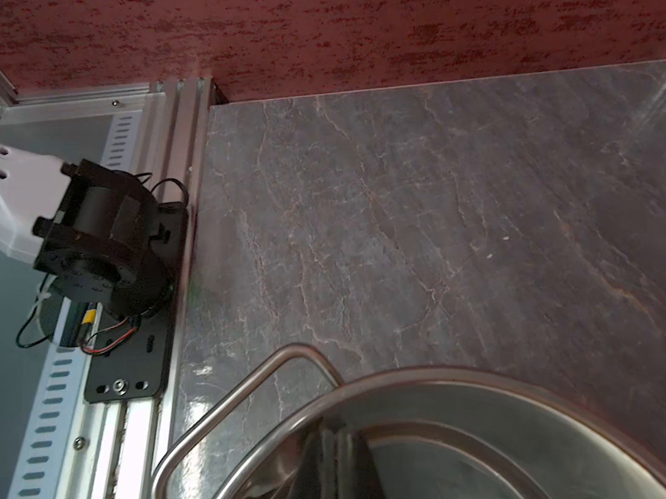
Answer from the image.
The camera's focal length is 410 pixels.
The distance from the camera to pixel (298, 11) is 505 mm.
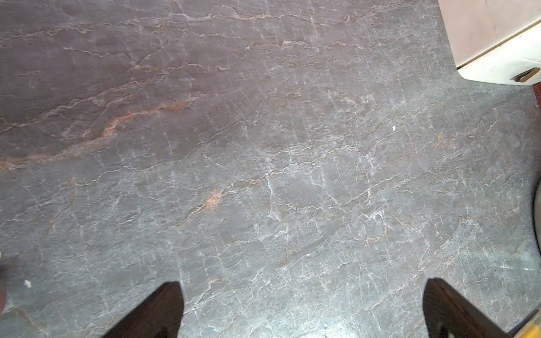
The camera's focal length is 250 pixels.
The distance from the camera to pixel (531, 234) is 406 mm.
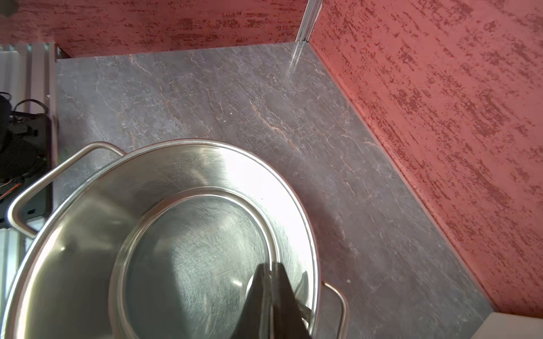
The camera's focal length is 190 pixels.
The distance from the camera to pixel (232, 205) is 379 mm.
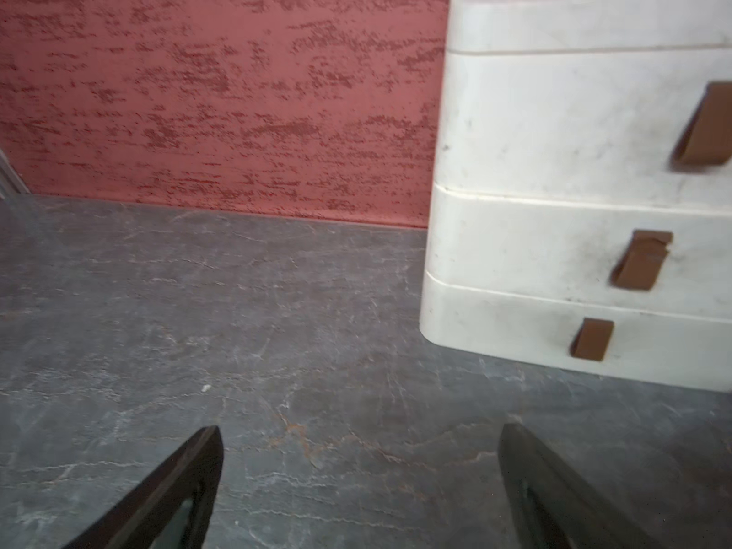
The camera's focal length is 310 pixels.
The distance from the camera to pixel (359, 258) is 415 mm.
